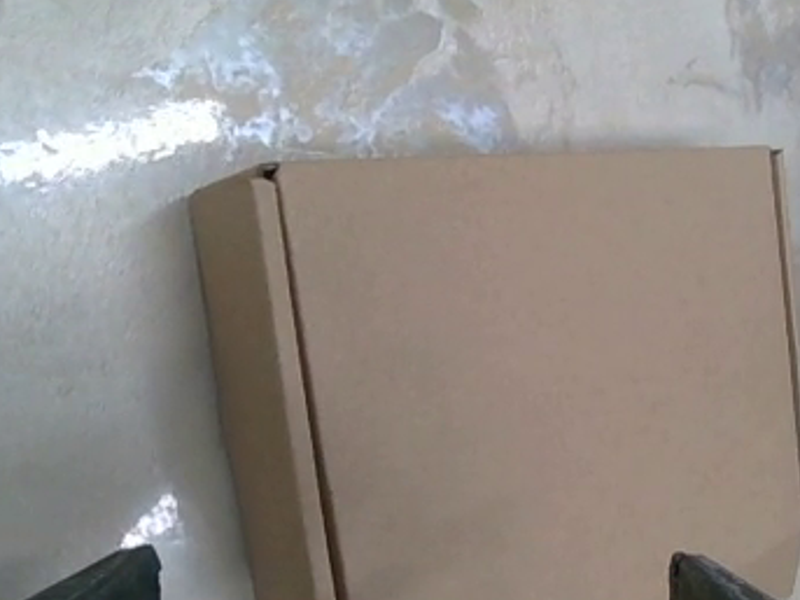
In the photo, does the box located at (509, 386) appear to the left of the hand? nope
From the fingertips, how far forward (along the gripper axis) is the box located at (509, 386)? 0.073 m
